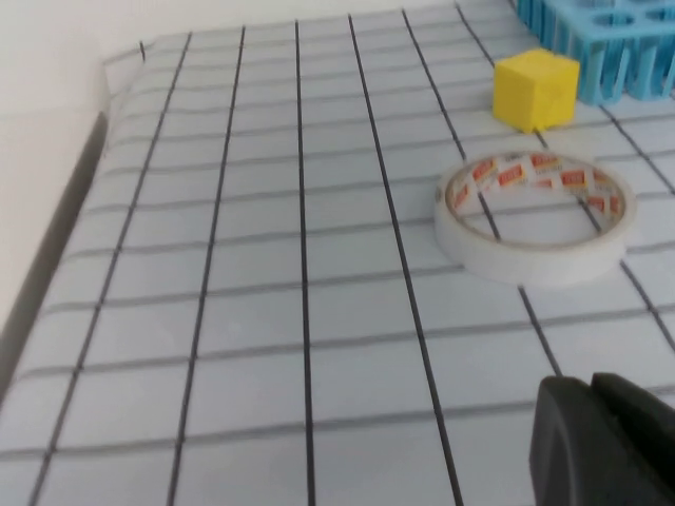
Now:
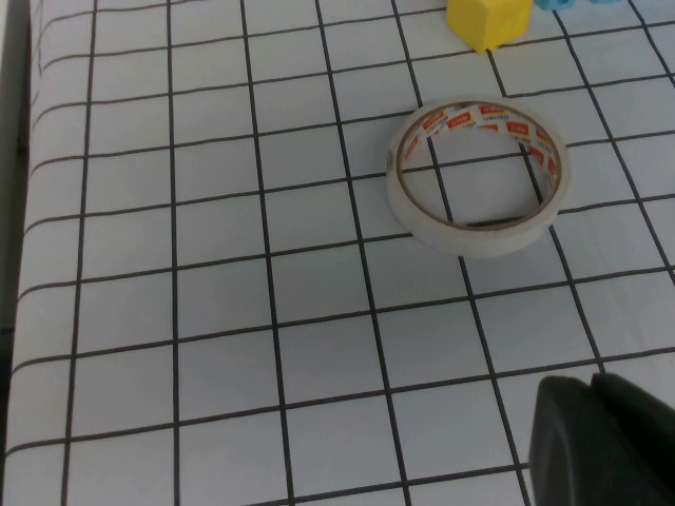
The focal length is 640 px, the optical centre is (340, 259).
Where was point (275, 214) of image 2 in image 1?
[316, 251]
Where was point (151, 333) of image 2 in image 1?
[167, 349]
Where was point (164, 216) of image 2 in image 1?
[199, 252]
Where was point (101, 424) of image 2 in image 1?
[94, 435]
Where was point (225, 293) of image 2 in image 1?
[254, 316]
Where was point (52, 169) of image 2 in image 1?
[98, 216]
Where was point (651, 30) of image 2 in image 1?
out of view
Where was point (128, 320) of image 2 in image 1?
[145, 338]
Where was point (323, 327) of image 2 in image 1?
[361, 347]
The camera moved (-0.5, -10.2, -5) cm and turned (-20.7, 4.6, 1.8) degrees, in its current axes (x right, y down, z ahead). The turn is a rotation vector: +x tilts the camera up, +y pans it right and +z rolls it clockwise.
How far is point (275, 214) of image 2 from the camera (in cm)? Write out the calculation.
Same point in image 1: (316, 251)
Lens distortion: small
Without the rotation = (316, 251) rotated by (20.7, -4.6, -1.8) degrees = (256, 9)
Disparity in y = 9 - 214 = -205 px
Pixels from centre = 9 - 259 = -250 px
Depth = (focal length * move down - pixels from centre * move ahead) / disparity = (640 * (-10.2) - (-250) * (-5)) / (-205) = (-6528 - 1250) / (-205) = -7778 / (-205) = 37.9 cm
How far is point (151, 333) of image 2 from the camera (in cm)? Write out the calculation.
Same point in image 1: (167, 349)
Lens distortion: small
Without the rotation = (167, 349) rotated by (20.7, -4.6, -1.8) degrees = (107, 121)
Disparity in y = 121 - 333 = -212 px
Pixels from centre = 121 - 259 = -138 px
Depth = (focal length * move down - pixels from centre * move ahead) / disparity = (640 * (-10.2) - (-138) * (-5)) / (-212) = (-6528 - 690) / (-212) = -7218 / (-212) = 34.0 cm
